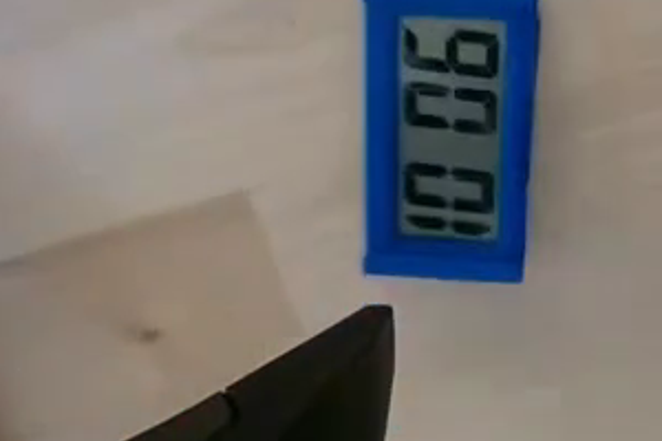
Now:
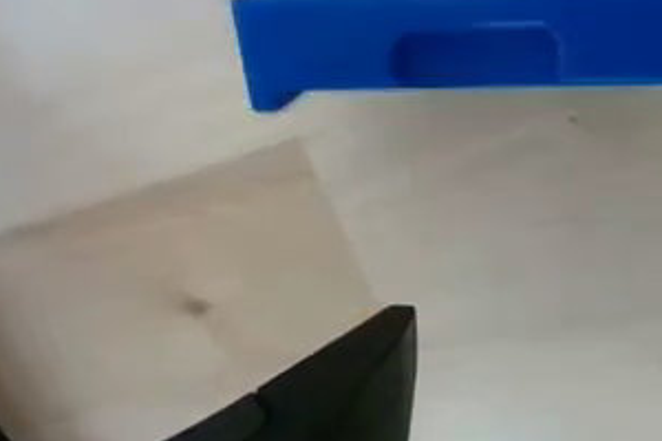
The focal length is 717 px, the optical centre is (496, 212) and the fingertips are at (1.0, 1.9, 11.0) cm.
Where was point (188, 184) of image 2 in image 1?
[150, 224]
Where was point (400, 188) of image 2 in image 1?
[327, 233]
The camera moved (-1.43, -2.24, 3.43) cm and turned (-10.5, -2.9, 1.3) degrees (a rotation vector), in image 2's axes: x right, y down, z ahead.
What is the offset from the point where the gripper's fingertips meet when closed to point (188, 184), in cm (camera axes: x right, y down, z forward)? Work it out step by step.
Match in image 1: (150, 224)
Lens distortion: small
With the camera's turn undone = (150, 224) rotated by (10.5, 2.9, -1.3) degrees = (189, 100)
Shift in y = 100 − 184 = -84 px
Pixels from centre = 100 − 212 = -112 px
Depth = (focal length × move down − pixels from centre × move ahead) / shift = (717 × (-2.24) − (-112) × 3.43) / (-84) = (-1606.08 − (-384.16)) / (-84) = -1221.92 / (-84) = 14.5 cm
Right of the camera = (x − centre x) × depth / focal length = (188 − 496) × 14.5 / 717 = -6.2 cm
Down from the camera = (y − centre y) × depth / focal length = (184 − 212) × 14.5 / 717 = -0.6 cm
From the fingertips = (right, down, depth) − fingertips = (-6.2, -0.6, 14.5) − (1.0, 1.9, 11.0) = (-7.2, -2.5, 3.5) cm
Would the fingertips close on that exact spot? no
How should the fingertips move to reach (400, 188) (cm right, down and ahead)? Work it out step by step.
Match in image 1: (327, 233)
Lens distortion: small
With the camera's turn undone = (327, 233) rotated by (10.5, 2.9, -1.3) degrees = (362, 105)
Shift in y = 105 − 188 = -83 px
Pixels from centre = 105 − 212 = -107 px
Depth = (focal length × move down − pixels from centre × move ahead) / shift = (717 × (-2.24) − (-107) × 3.43) / (-83) = (-1606.08 − (-367.01)) / (-83) = -1239.07 / (-83) = 14.9 cm
Right of the camera = (x − centre x) × depth / focal length = (400 − 496) × 14.9 / 717 = -2.0 cm
Down from the camera = (y − centre y) × depth / focal length = (188 − 212) × 14.9 / 717 = -0.5 cm
From the fingertips = (right, down, depth) − fingertips = (-2.0, -0.5, 14.9) − (1.0, 1.9, 11.0) = (-3.0, -2.4, 3.9) cm
Would the fingertips close on that exact spot? no
